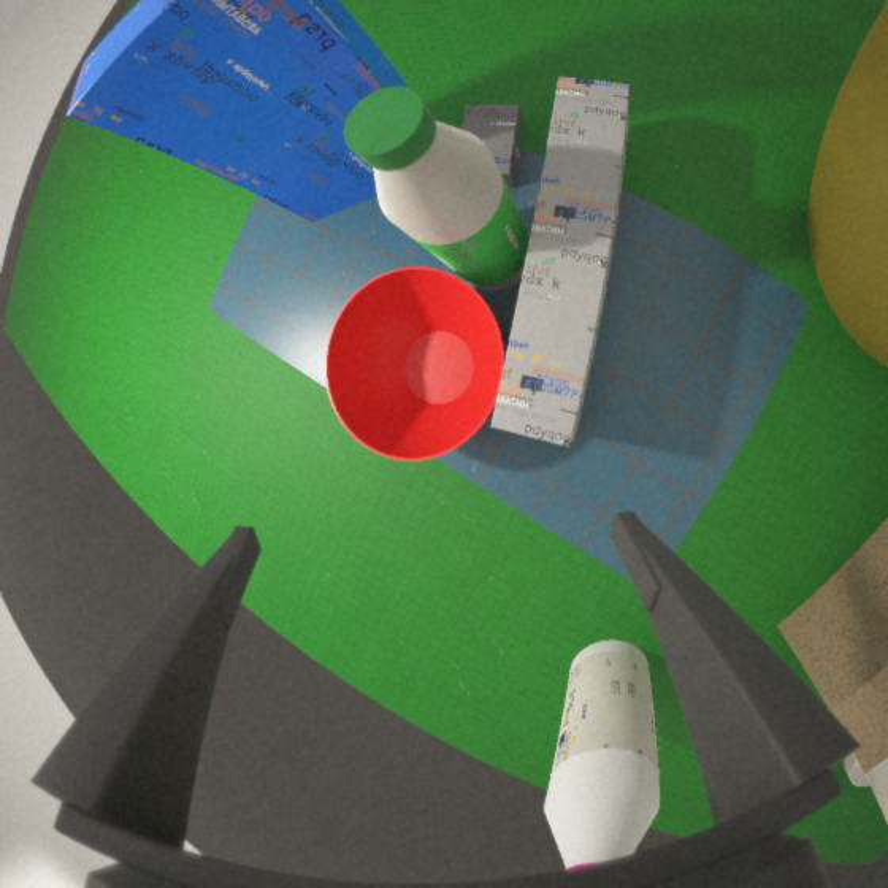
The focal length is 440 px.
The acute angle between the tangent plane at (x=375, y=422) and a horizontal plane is 65 deg.
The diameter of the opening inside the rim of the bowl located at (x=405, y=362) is 10.8 centimetres.
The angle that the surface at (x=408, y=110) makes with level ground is 0 deg.
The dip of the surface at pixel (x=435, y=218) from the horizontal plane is 67 deg.
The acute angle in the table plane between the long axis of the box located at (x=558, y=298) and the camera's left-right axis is 78 deg.
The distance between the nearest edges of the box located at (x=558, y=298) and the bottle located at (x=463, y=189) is 1.1 centimetres.
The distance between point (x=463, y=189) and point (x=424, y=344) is 14.6 centimetres.
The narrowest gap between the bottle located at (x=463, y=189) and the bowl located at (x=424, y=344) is 0.4 centimetres.
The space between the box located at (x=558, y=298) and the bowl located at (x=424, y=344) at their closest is 0.3 centimetres.
